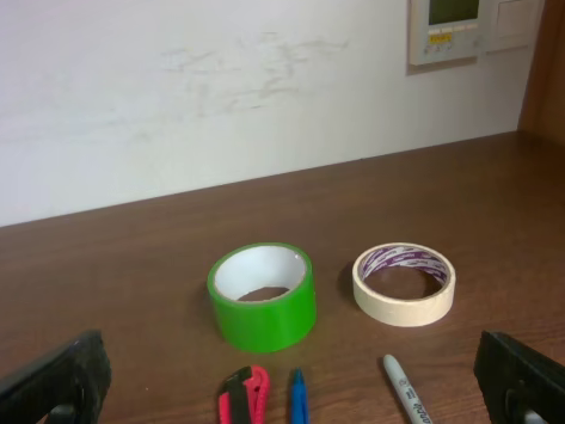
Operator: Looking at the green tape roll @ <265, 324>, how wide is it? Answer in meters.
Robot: 0.081
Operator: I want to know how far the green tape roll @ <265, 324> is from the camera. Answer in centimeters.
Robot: 30.4
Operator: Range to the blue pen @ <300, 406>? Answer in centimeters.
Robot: 26.3
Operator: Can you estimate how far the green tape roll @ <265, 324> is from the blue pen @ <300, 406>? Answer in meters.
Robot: 0.066
